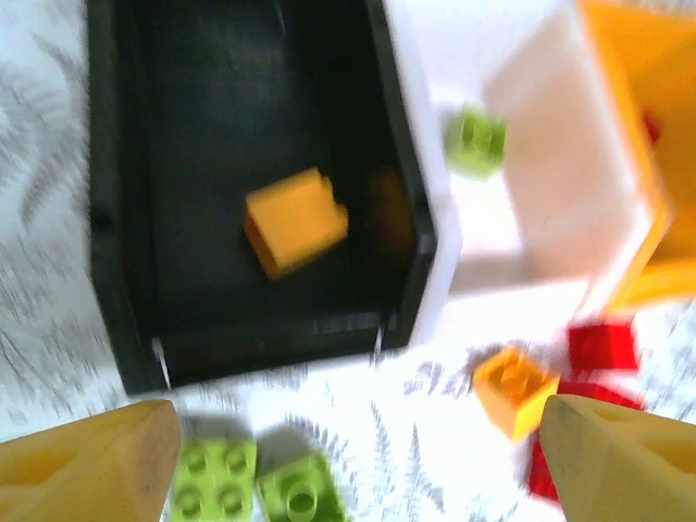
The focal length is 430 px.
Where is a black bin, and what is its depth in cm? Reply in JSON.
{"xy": [120, 218], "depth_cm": 13.3}
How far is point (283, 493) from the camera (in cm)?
17.9
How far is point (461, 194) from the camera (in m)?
0.27
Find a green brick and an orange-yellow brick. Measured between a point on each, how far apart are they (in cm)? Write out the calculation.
Green brick: pixel (476, 141), depth ≈ 25.8 cm
Orange-yellow brick: pixel (294, 223), depth ≈ 19.7 cm
Difference in the image plane ≈ 11.7 cm
Depth difference = 25.8 - 19.7 = 6.1 cm
Straight-line distance = sqrt(difference in the image plane^2 + depth difference^2) = sqrt(11.7^2 + 6.1^2) = 13.2 cm
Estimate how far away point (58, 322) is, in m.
0.19
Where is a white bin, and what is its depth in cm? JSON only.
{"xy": [544, 163], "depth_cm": 25.4}
